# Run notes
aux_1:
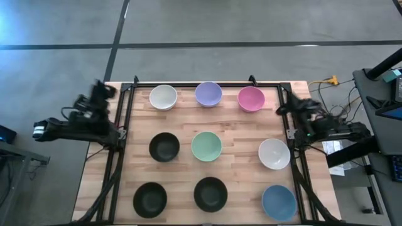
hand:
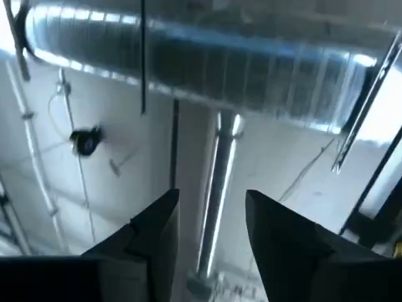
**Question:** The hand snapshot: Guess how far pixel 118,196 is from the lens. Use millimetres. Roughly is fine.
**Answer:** About 1147 mm.

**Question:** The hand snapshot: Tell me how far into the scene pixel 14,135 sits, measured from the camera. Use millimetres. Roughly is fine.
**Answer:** About 1198 mm.

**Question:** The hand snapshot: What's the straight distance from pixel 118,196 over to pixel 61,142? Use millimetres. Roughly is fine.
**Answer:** About 330 mm.

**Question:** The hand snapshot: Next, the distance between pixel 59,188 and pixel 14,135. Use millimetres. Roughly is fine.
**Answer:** About 314 mm.

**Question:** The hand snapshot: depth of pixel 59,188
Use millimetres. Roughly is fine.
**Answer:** About 1258 mm.

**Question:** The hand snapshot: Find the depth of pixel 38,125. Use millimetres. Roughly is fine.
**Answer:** About 1114 mm.

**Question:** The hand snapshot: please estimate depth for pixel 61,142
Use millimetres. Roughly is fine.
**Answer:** About 1110 mm.

